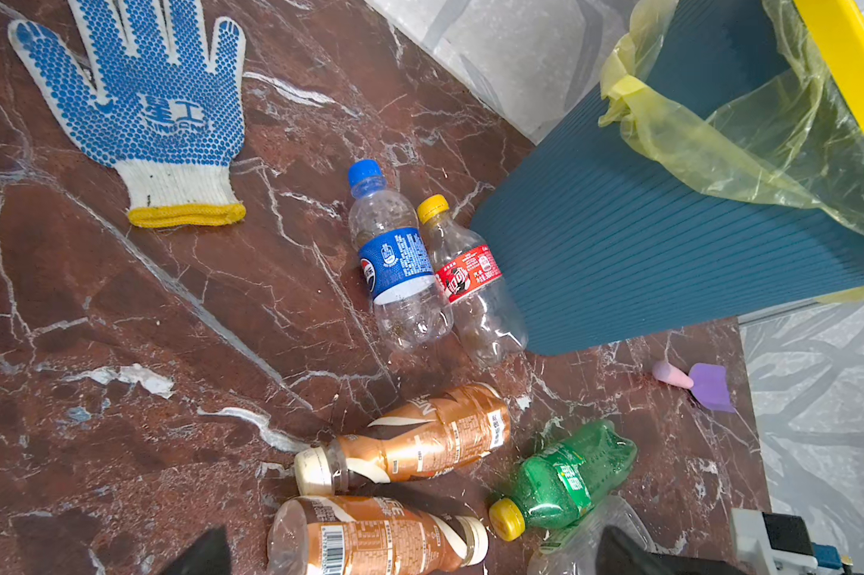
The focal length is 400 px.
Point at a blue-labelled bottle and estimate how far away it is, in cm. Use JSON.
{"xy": [409, 299], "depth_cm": 31.7}
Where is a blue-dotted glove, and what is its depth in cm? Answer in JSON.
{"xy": [154, 118], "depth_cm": 30.0}
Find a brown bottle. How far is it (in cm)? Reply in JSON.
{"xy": [436, 433], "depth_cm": 29.3}
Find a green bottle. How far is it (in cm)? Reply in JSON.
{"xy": [567, 478], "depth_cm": 35.5}
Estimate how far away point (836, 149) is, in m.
0.19
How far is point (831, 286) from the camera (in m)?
0.26
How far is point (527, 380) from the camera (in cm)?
44.1
